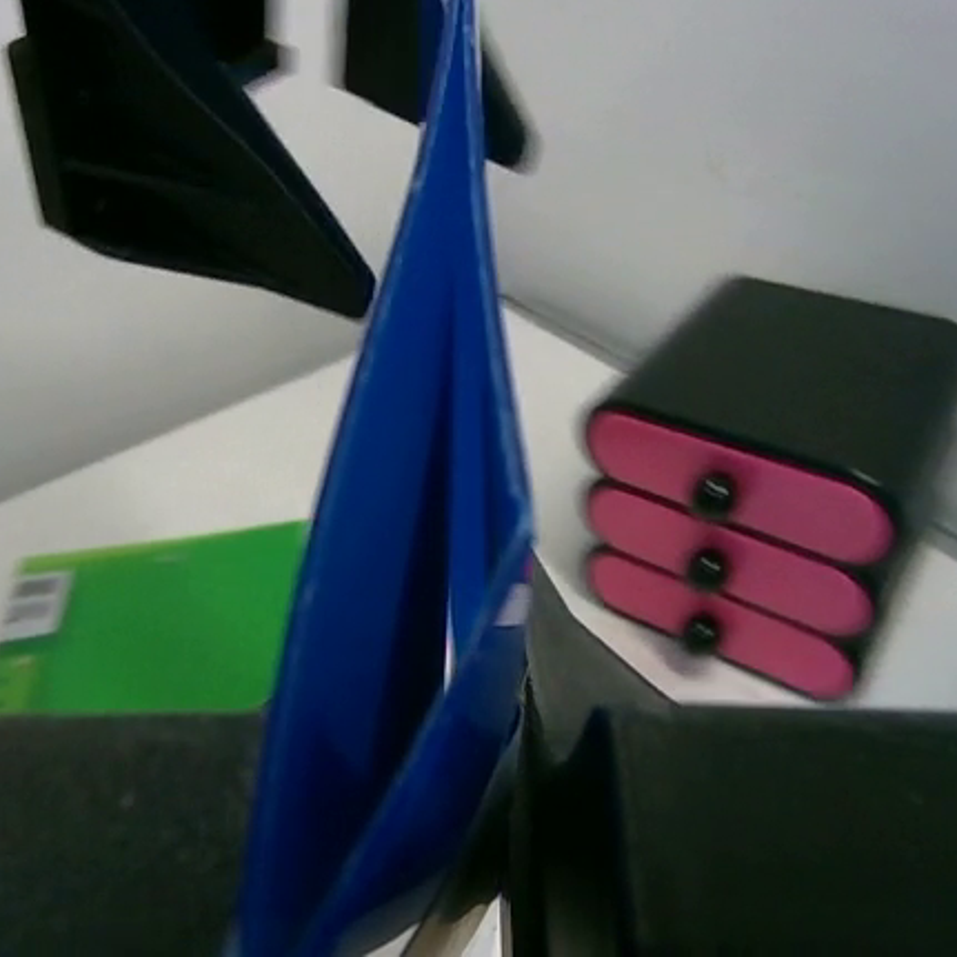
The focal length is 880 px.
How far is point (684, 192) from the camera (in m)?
0.81
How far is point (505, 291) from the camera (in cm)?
111.9
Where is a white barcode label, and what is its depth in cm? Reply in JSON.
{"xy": [41, 596], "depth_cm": 66.5}
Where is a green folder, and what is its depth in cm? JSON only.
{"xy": [174, 625], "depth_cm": 64.1}
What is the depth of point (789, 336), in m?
0.56
